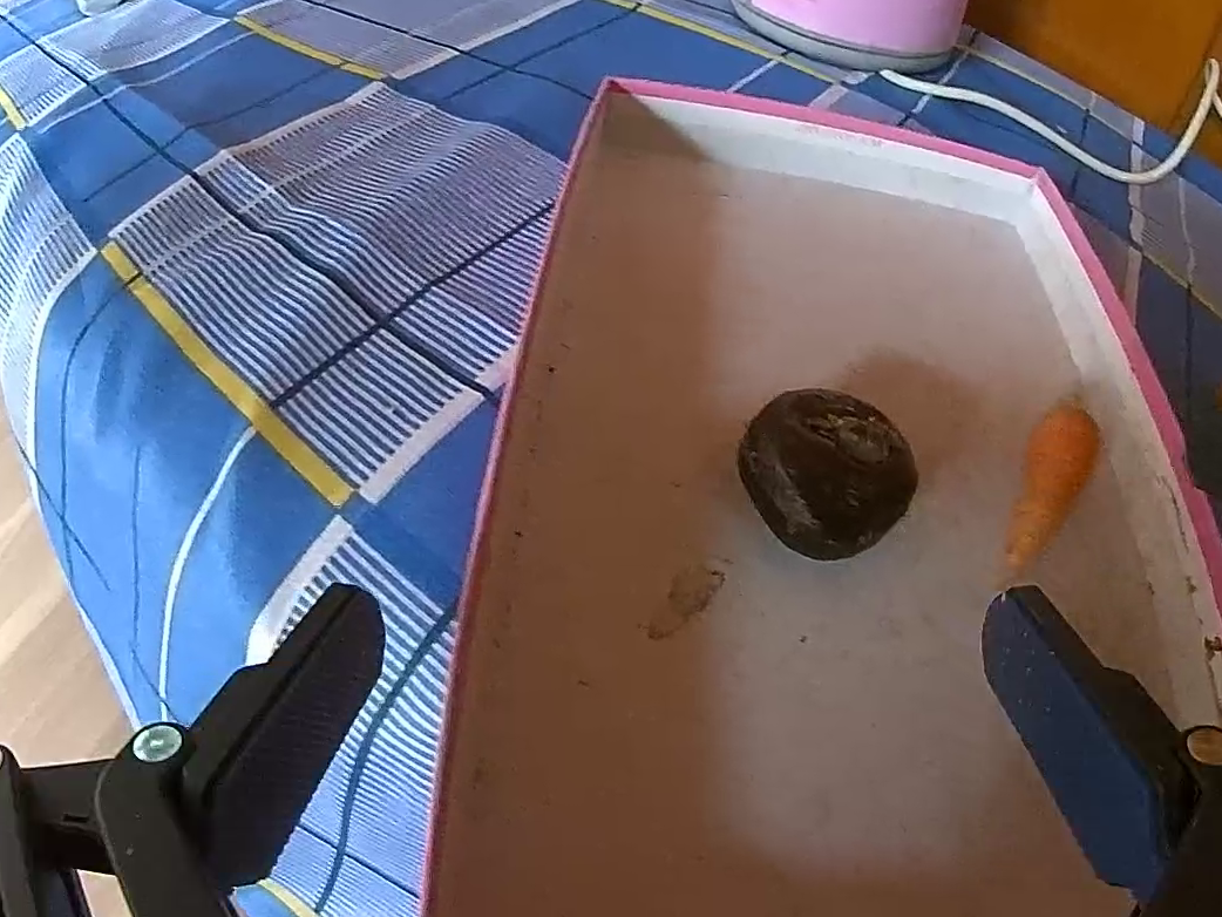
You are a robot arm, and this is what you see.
Measure the width of the dark round fruit from the image. I need it in m. Return JSON.
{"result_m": 0.041}

What's the straight distance from the small carrot at column 1052, row 469 over to the pink-edged white tray at column 1115, row 325 (m)? Return JSON.
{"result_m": 0.070}

How far is the dark round fruit from where the picture was taken (m)? Return JSON.
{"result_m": 0.159}

Can you tell me whether the small carrot or the pink-edged white tray is closer to the camera? Return JSON.
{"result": "small carrot"}

